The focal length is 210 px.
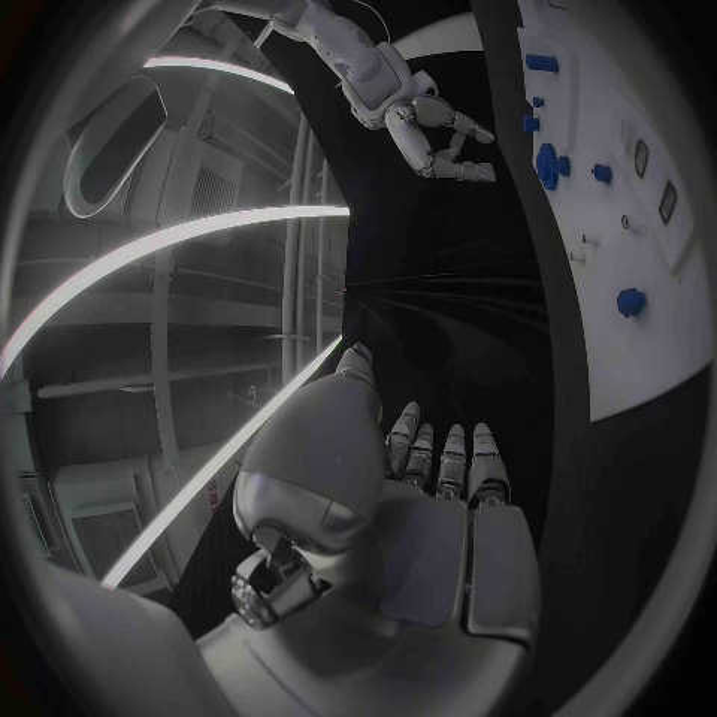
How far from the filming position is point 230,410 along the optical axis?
2.179 m

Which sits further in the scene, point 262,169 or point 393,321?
point 262,169

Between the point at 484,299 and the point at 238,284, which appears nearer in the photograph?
the point at 484,299

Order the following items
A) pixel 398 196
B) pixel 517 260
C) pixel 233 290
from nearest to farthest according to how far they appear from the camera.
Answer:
pixel 517 260, pixel 398 196, pixel 233 290

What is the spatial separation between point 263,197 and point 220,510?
2.792 metres

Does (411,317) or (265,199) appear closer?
(411,317)

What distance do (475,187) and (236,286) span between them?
2.447 meters

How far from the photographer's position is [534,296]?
782 millimetres

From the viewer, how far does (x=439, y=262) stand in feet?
3.681

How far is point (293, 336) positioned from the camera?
89.10 inches

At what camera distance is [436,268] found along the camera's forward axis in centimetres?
113.6

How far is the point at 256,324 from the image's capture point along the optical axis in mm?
2151

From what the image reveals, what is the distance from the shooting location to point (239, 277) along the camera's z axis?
2093mm

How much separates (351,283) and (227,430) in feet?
6.798

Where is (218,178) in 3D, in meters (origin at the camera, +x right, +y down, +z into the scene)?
(-1.595, -1.651, 1.591)

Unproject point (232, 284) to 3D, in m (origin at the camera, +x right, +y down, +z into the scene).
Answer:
(-1.503, -0.722, 2.033)

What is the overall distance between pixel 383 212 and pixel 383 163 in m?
0.290

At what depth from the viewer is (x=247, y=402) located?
7.414 feet

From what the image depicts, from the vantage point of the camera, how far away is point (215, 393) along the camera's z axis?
2.026 meters

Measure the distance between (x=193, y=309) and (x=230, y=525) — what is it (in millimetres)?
1745

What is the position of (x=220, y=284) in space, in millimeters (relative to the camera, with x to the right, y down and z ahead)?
(-1588, -698, 1911)

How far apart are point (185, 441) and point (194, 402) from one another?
1.252ft

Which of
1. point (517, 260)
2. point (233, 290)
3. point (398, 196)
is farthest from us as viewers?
point (233, 290)
